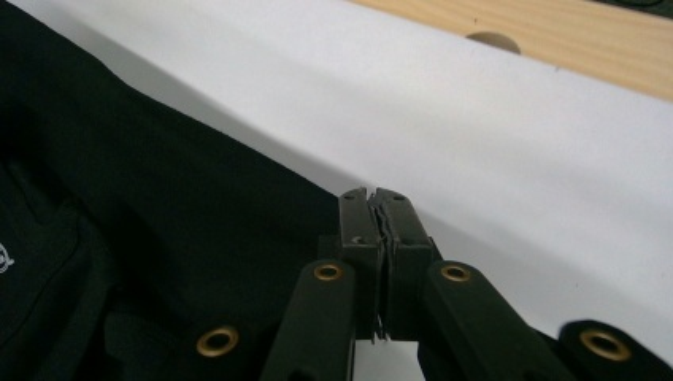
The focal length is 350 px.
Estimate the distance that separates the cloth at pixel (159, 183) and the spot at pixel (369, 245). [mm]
187
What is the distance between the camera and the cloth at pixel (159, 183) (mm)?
220
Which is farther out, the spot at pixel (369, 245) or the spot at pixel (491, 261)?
spot at pixel (491, 261)
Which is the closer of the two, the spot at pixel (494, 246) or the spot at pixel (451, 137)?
spot at pixel (494, 246)
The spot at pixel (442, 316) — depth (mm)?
60
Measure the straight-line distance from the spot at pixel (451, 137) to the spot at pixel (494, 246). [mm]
73
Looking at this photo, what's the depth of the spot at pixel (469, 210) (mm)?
196
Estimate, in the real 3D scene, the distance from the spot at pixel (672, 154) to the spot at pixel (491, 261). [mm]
119
